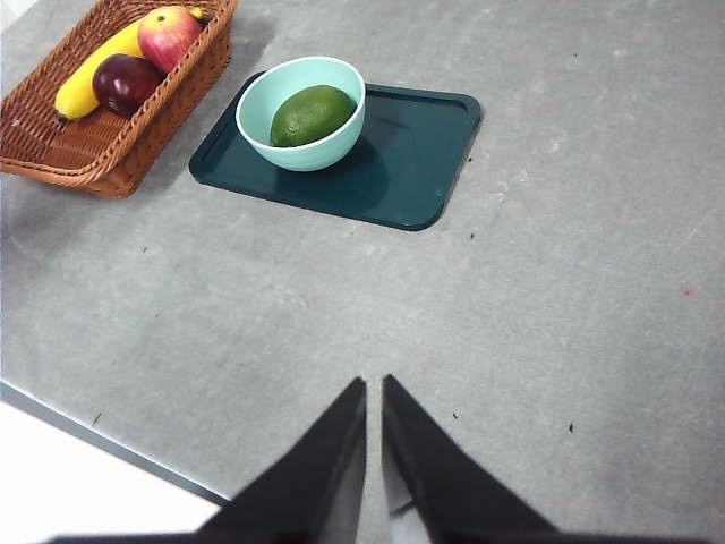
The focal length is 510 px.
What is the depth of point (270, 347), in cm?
40.2
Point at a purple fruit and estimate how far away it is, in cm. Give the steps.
Position in the image: (122, 79)
Edges: (104, 106), (143, 58)
Apparent size = sqrt((143 - 104)**2 + (106 - 58)**2) = 62 px
True size ~ 6.6 cm
Distance from the camera = focal length * true size / apparent size = 510 * 6.6 / 62 = 54.3 cm
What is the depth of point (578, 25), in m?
0.536
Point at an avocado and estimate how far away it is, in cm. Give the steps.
Position in the image: (312, 115)
Edges: (269, 139), (345, 94)
Apparent size = sqrt((345 - 269)**2 + (139 - 94)**2) = 88 px
True size ~ 8.2 cm
Distance from the camera = focal length * true size / apparent size = 510 * 8.2 / 88 = 47.5 cm
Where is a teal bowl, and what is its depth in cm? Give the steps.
Position in the image: (298, 149)
Edges: (236, 114), (364, 114)
Apparent size = 364 - 236 = 128 px
True size ~ 11.6 cm
Distance from the camera = focal length * true size / apparent size = 510 * 11.6 / 128 = 46.2 cm
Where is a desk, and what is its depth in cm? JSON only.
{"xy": [543, 316], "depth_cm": 37.5}
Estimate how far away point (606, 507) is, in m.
0.305
